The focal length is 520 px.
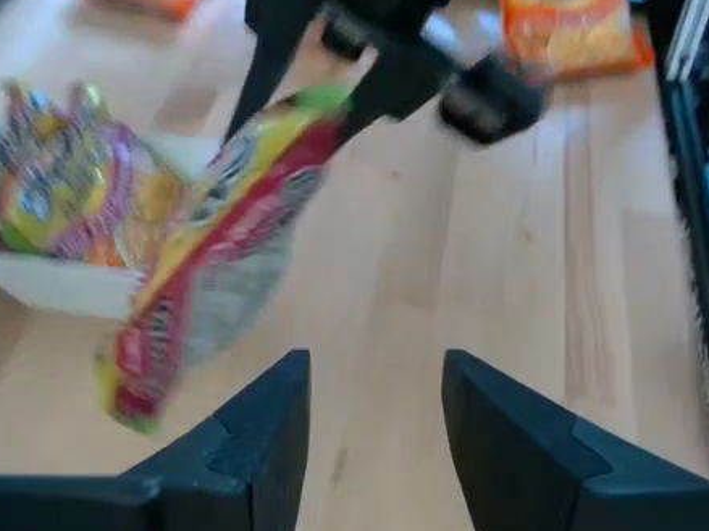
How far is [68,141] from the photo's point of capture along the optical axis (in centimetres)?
32.7

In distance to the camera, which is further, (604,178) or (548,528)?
(604,178)

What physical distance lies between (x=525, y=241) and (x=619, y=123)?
0.187 m

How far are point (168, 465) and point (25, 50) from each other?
619 millimetres

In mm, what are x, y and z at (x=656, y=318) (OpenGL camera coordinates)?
(226, -40, -402)

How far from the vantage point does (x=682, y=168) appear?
0.488m

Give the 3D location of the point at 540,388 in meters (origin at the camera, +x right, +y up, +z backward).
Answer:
(0.127, -0.085, -0.365)

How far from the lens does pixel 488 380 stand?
90mm

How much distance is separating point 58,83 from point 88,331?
11.32 inches

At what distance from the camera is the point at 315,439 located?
335mm

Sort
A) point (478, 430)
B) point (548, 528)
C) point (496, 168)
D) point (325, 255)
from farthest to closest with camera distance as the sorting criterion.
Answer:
point (496, 168) > point (325, 255) > point (478, 430) > point (548, 528)

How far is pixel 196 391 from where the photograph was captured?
34.5 centimetres

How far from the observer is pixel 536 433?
2.79 inches

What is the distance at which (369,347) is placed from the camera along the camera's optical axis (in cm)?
37.3

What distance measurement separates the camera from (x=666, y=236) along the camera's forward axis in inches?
17.56

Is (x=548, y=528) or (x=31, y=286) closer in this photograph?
(x=548, y=528)

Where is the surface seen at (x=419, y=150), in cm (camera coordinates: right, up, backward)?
(5.8, 10.4, -48.3)

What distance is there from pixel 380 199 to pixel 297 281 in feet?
0.351

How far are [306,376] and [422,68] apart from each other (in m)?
0.176

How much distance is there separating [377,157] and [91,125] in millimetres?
237

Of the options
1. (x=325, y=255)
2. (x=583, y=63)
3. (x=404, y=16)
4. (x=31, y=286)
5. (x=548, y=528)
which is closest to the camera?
(x=548, y=528)

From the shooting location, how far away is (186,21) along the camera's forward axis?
1.865ft

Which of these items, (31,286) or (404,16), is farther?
(31,286)
